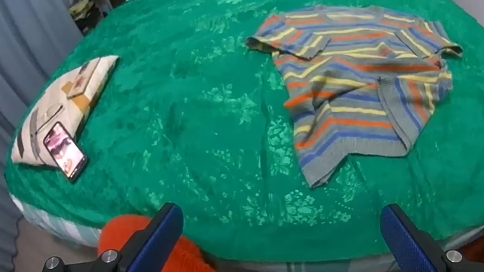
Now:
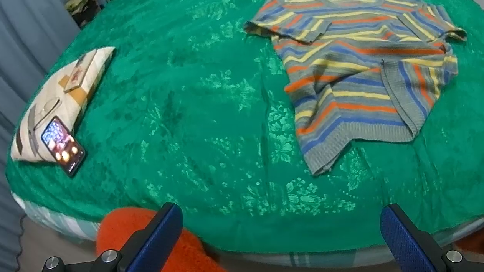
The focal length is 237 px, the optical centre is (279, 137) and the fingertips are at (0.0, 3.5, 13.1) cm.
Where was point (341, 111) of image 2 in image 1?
[338, 126]
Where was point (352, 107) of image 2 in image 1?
[349, 123]
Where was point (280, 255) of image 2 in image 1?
[277, 264]
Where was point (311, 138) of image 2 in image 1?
[308, 152]
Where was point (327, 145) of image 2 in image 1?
[324, 159]
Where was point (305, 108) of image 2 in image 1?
[304, 123]
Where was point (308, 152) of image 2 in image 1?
[305, 165]
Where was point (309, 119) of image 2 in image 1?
[307, 133]
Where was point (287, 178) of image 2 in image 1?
[285, 190]
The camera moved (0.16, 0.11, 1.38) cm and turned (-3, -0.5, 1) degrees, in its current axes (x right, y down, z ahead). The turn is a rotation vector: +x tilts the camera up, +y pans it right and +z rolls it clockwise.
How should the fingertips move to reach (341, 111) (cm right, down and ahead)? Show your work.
In image 1: (338, 126)
Lens distortion: small
Without the rotation = (338, 126) rotated by (3, 0.5, -1) degrees = (340, 112)
Disparity in x = 340 − 341 = -1 px, too small to triangulate
Depth by eye ≈ 32.4 cm
Right of the camera ≈ 8.7 cm
Down from the camera ≈ -3.7 cm
From the fingertips = (right, down, depth) − fingertips = (8.7, -3.7, 32.4) − (0.0, 3.5, 13.1) = (8.7, -7.2, 19.3) cm
Between the fingers? no
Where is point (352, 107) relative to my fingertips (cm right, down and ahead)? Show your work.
In image 1: (349, 123)
Lens distortion: small
Without the rotation = (349, 123) rotated by (3, 0.5, -1) degrees = (351, 109)
Disparity in y = 109 − 107 = 2 px, too small to triangulate
Depth by eye ≈ 32.7 cm
Right of the camera ≈ 10.5 cm
Down from the camera ≈ -4.3 cm
From the fingertips = (right, down, depth) − fingertips = (10.5, -4.3, 32.7) − (0.0, 3.5, 13.1) = (10.5, -7.8, 19.6) cm
Between the fingers? no
